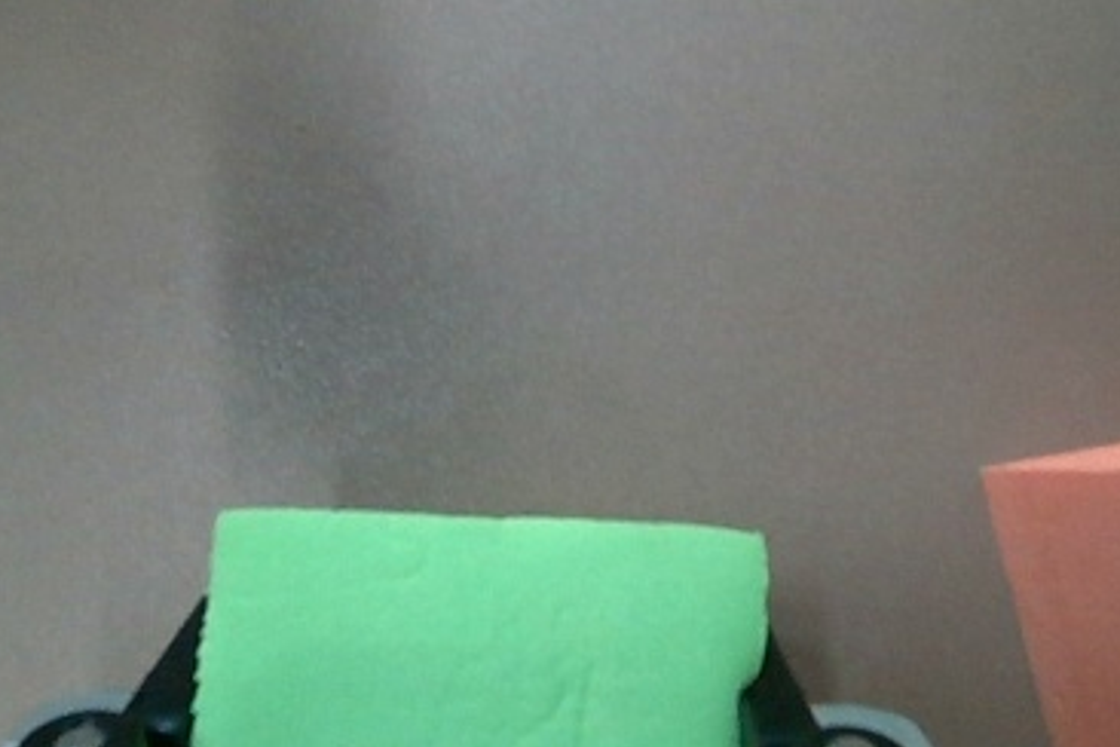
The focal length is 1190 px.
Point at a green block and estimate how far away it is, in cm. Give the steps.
Position in the image: (466, 739)
Edges: (193, 725), (738, 744)
Size in the image = sqrt((738 - 193)**2 + (744 - 725)**2) = 545 px
Real size ~ 5.5 cm
Depth = focal length * real size / size in the image = 1190 * 5.5 / 545 = 12.0 cm
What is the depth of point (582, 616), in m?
0.12
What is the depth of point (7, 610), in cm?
19.3
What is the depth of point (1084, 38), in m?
0.21
